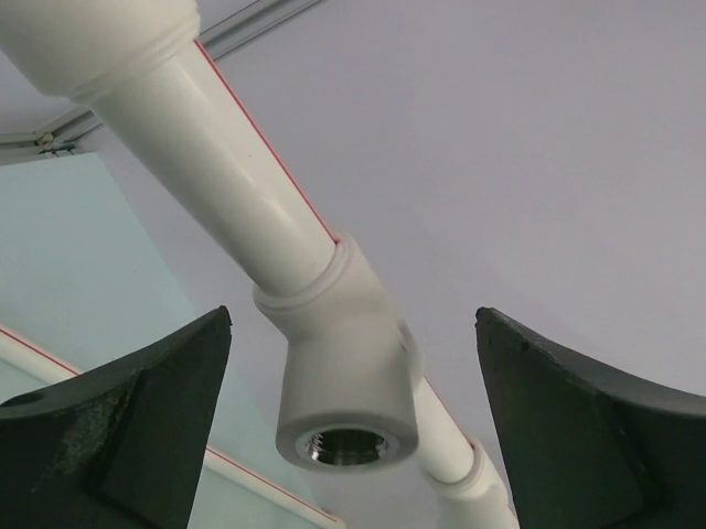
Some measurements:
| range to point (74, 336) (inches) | 19 |
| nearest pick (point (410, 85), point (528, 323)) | point (410, 85) |
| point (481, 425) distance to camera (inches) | 28 |
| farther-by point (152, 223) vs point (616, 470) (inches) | 23 |
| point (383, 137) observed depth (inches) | 23 |
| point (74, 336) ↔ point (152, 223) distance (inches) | 9 |
